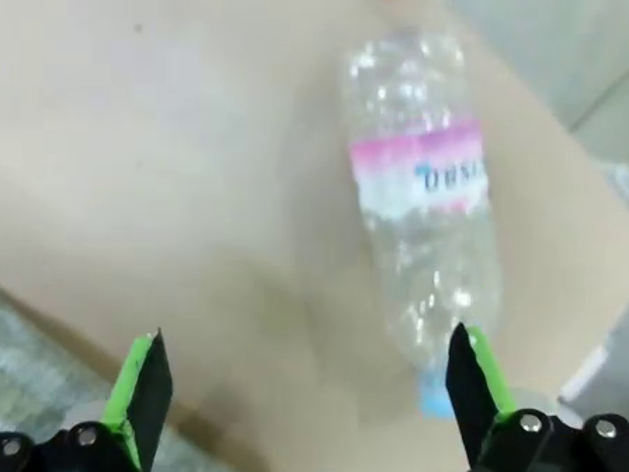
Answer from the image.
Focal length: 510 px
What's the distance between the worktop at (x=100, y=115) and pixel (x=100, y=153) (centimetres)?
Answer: Just about 1.8 centimetres.
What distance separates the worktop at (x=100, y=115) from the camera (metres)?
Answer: It's about 0.220 metres away.
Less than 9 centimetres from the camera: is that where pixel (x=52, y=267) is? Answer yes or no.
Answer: No
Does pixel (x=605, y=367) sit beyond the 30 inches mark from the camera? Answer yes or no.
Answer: Yes
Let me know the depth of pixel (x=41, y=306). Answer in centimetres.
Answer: I'd say 23.7 centimetres.
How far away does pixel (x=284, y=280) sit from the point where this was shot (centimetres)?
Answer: Roughly 24.6 centimetres.
